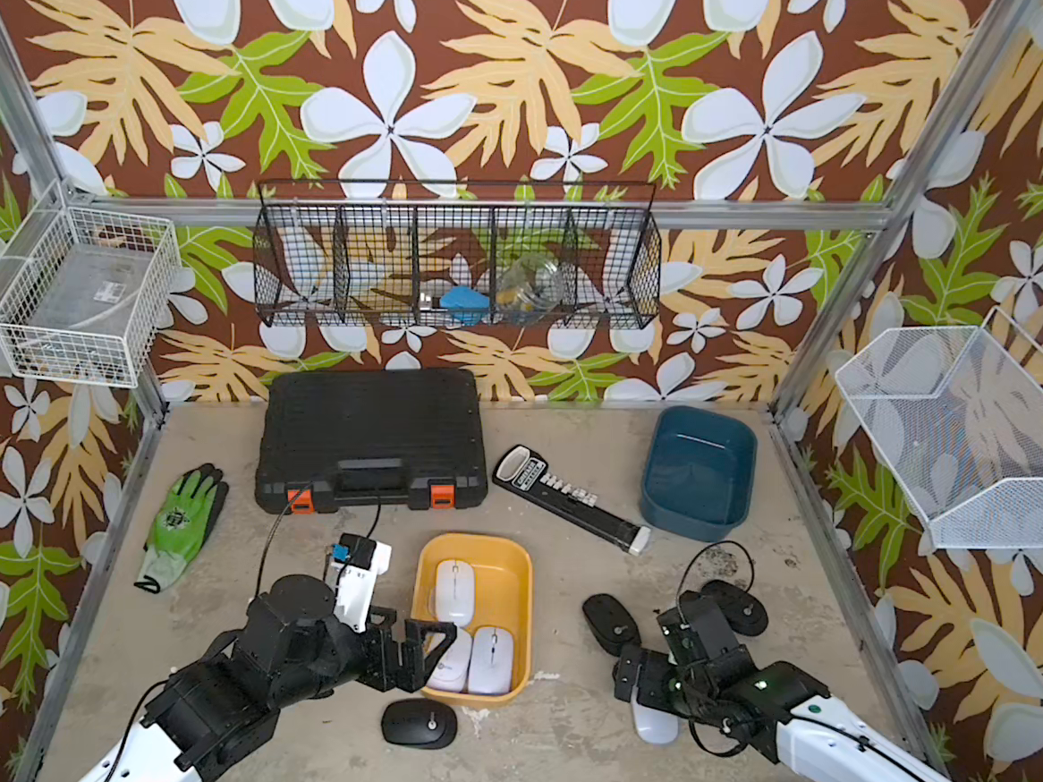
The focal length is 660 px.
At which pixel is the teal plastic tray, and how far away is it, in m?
(701, 462), 1.167 m
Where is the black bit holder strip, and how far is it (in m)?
(521, 467), 1.120 m
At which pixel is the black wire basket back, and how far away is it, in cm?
(501, 256), 98.3 cm
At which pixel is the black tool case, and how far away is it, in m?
(339, 438), 1.102 m
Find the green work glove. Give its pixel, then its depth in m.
(186, 516), 1.049 m
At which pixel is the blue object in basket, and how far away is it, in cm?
(464, 305), 95.0 cm
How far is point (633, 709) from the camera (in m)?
0.860
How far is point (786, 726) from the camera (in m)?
0.567
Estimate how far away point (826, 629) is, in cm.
95.5
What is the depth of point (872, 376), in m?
1.020
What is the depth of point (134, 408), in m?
1.212
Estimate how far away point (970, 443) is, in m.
0.820
